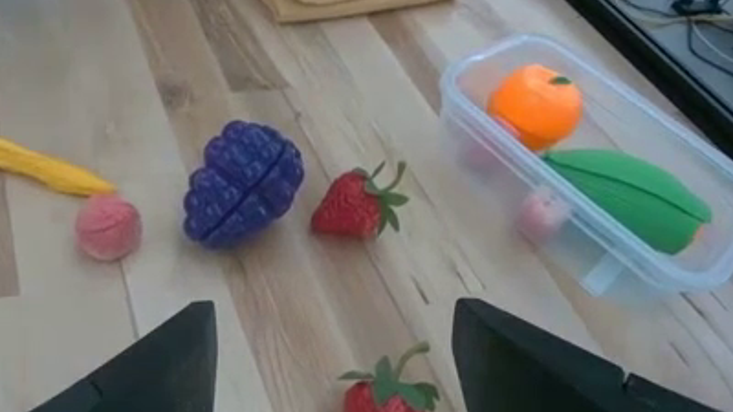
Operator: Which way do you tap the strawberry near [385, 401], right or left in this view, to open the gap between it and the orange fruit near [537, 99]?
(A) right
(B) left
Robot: (B)
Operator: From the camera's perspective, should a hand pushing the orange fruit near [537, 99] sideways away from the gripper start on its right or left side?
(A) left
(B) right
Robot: (A)
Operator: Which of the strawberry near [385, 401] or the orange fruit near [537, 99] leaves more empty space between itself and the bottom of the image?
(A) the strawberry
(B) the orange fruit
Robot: (B)
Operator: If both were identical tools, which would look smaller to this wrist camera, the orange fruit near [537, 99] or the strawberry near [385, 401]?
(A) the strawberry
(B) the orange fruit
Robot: (B)
